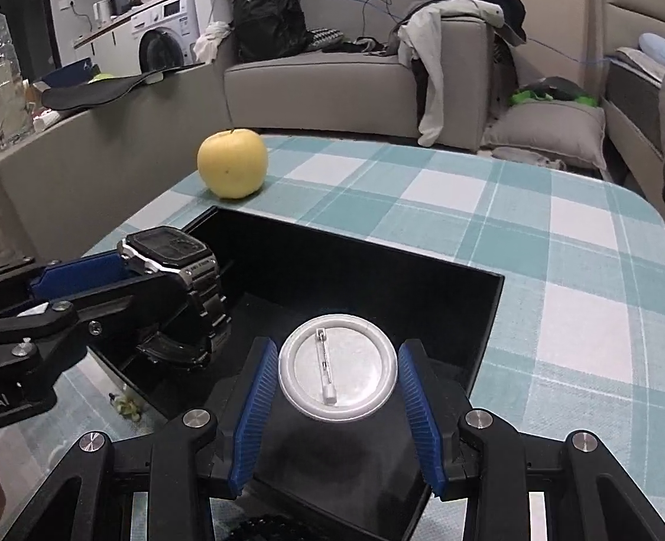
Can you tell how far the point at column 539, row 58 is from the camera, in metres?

1.341 metres

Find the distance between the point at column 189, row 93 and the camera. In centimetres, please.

45.5 centimetres

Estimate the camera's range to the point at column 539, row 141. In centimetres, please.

109.7 centimetres

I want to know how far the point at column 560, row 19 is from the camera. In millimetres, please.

1176 millimetres

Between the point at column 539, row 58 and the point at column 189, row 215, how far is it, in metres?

1.796 metres

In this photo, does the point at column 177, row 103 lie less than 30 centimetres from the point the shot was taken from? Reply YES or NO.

NO

